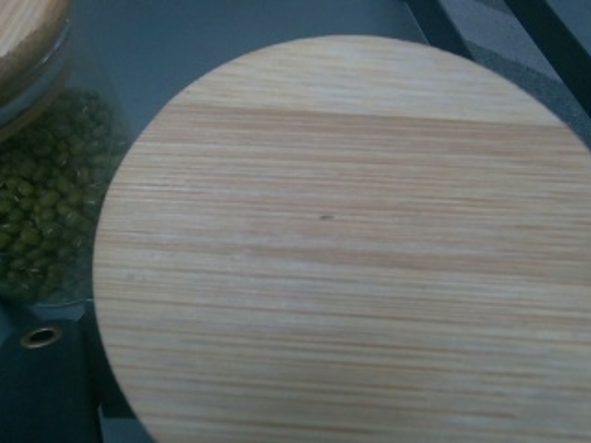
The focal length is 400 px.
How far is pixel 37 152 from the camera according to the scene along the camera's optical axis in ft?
0.311

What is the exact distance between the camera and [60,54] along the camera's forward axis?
88mm

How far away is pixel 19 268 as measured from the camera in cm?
11.7

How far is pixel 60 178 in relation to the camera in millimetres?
104

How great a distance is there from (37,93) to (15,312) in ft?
0.285

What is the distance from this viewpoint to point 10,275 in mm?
119

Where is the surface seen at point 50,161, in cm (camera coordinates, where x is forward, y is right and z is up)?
(9.9, -6.1, 1.5)

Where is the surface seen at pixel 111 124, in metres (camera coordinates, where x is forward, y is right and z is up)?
(0.116, -0.054, 0.028)

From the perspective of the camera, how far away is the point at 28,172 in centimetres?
9.6

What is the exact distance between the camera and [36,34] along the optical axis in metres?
0.080

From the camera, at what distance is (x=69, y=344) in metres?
0.071

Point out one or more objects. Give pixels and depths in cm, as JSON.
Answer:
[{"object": "green-bean jar", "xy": [0, 202], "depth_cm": 9.6}]
